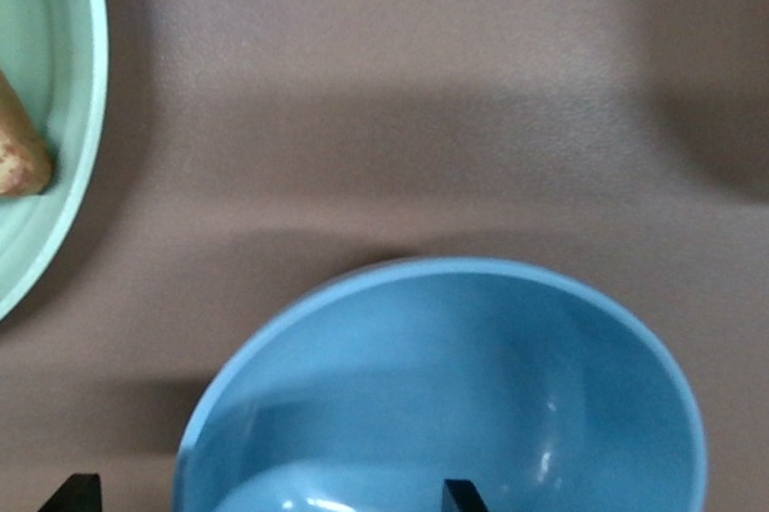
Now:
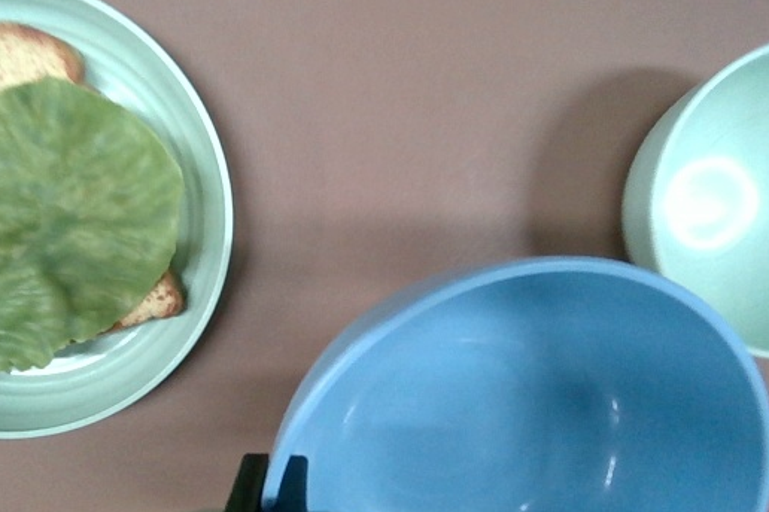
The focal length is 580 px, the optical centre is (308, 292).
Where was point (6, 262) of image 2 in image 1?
out of view
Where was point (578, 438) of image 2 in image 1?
out of view
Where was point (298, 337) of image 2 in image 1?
[256, 224]
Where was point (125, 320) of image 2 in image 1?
out of view
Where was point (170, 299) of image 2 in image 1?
[13, 162]
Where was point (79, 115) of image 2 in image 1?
out of view
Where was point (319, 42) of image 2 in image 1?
out of view
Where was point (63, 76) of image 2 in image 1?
out of view
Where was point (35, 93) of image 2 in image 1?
out of view
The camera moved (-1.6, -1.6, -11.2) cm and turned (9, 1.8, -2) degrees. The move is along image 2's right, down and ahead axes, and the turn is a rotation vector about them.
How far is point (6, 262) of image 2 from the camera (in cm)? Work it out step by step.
In image 1: out of view, so can't triangulate
Estimated depth ~ 24.6 cm
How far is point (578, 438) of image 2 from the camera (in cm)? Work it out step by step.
In image 1: out of view, so can't triangulate
Estimated depth ~ 18.6 cm
